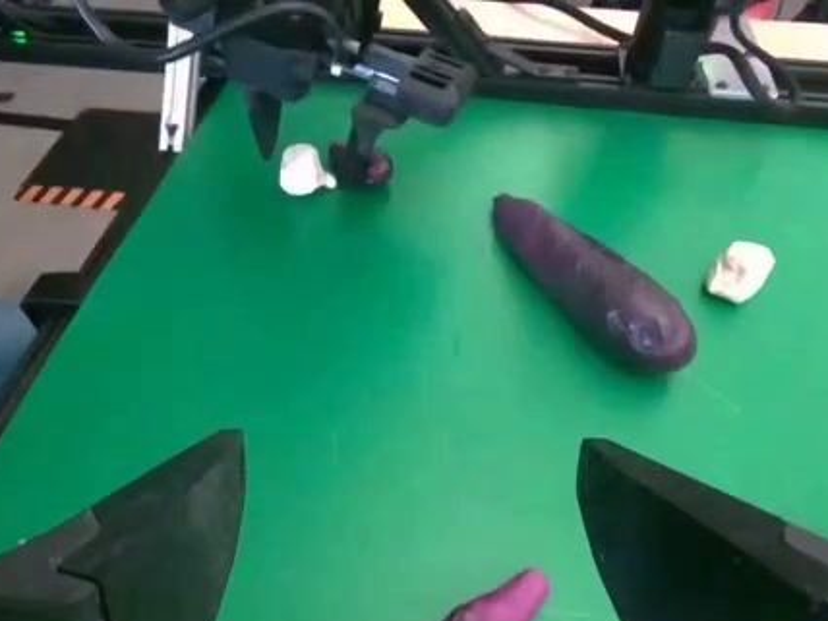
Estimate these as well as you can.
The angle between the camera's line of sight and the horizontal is 48 deg.
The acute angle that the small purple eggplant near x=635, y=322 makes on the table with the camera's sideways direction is 57 deg.
